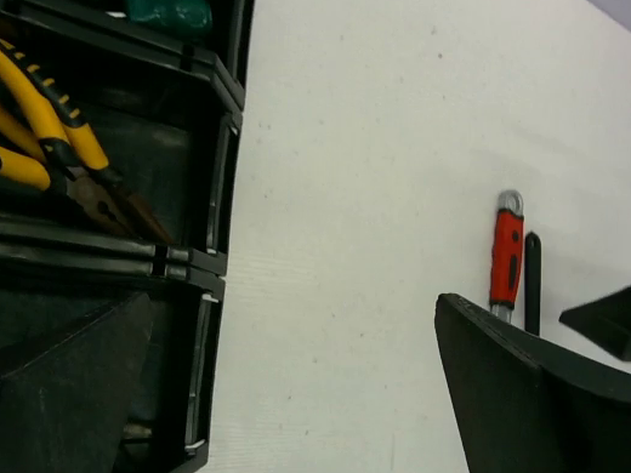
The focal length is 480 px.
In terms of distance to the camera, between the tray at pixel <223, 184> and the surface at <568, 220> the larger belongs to the surface at <568, 220>.
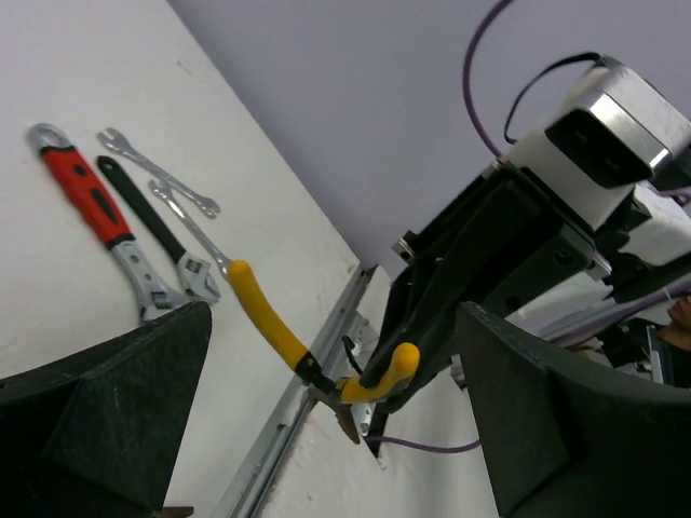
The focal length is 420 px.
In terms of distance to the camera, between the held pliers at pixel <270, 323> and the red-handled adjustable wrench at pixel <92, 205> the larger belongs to the red-handled adjustable wrench.
